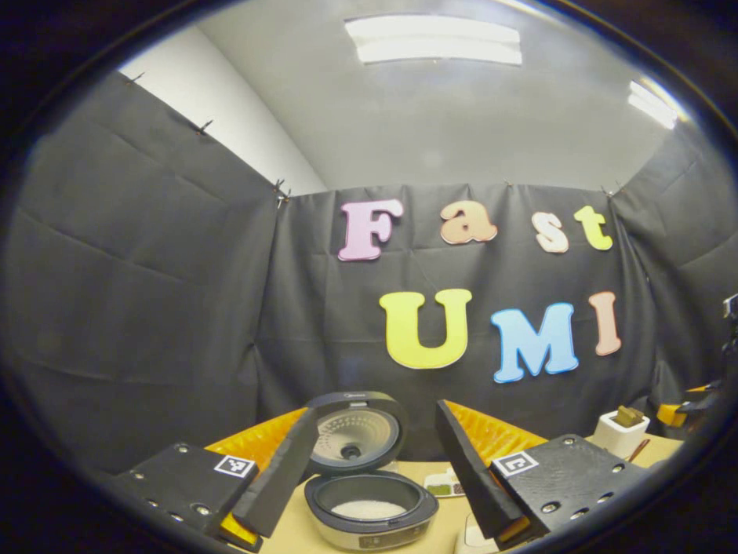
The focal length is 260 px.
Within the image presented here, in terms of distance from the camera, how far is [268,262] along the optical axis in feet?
3.792

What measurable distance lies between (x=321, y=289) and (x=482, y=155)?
224.7 centimetres

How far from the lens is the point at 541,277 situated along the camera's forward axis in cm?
82.0

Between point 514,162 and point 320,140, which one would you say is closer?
point 514,162

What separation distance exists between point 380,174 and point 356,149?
18.26 inches

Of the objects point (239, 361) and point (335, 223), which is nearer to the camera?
point (239, 361)

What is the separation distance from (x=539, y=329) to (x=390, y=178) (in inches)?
99.93

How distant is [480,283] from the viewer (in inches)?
34.69

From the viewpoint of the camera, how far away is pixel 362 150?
2.388 m

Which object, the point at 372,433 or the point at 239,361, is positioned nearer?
the point at 372,433

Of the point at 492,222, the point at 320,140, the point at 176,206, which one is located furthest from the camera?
the point at 320,140

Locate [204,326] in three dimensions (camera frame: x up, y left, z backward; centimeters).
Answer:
(-19.6, 58.2, -73.2)

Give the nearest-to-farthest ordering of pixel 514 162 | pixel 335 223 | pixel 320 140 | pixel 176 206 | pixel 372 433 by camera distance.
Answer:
pixel 372 433 < pixel 176 206 < pixel 335 223 < pixel 514 162 < pixel 320 140

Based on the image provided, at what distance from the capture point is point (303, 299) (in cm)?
103.1

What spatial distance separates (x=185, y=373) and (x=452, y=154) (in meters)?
2.803

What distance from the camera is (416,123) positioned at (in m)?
1.936

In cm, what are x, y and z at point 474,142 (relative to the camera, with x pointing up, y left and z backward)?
(149.9, -102.0, -196.3)

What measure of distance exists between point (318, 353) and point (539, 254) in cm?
100.0

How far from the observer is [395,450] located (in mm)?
447

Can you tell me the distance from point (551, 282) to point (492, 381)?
49.5 centimetres

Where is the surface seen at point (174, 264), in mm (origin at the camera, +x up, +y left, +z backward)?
(50, 656, -659)

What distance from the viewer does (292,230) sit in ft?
3.982

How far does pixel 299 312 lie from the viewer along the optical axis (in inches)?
39.22
